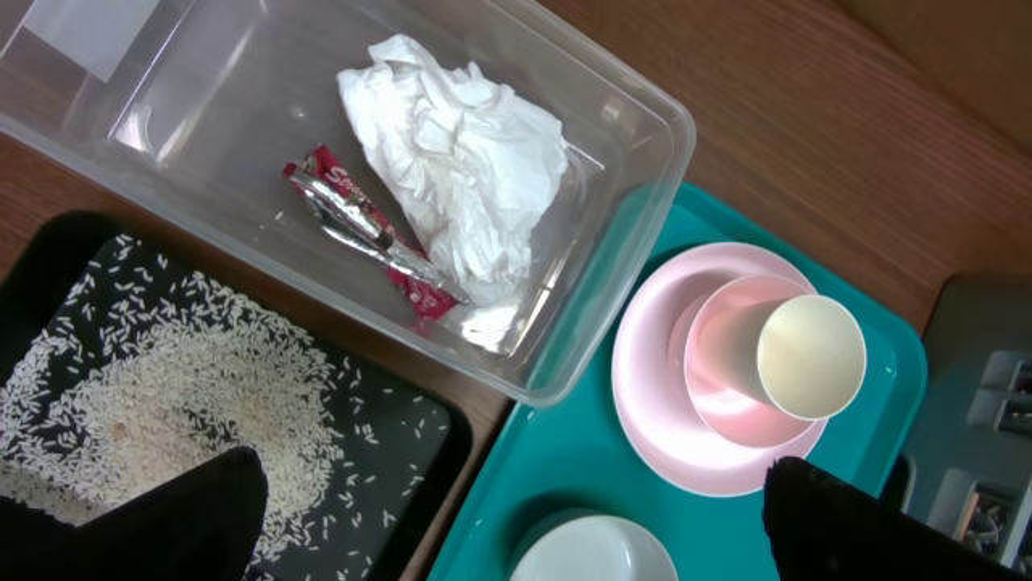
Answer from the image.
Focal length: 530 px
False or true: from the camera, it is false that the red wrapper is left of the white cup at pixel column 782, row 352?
false
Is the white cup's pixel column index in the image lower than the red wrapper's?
no
